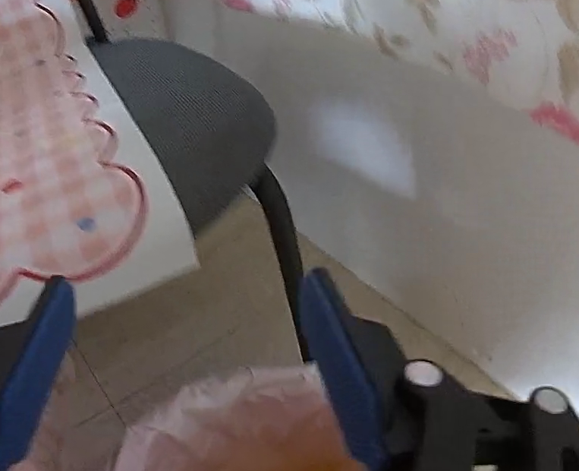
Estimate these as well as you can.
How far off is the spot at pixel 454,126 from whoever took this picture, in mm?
501 millimetres
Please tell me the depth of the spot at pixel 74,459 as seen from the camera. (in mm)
574 millimetres
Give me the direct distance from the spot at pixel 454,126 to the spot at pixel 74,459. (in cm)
66.4 centimetres
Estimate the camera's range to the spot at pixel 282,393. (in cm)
40.1 centimetres
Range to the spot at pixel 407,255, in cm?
68.9 centimetres
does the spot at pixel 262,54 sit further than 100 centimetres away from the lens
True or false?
False
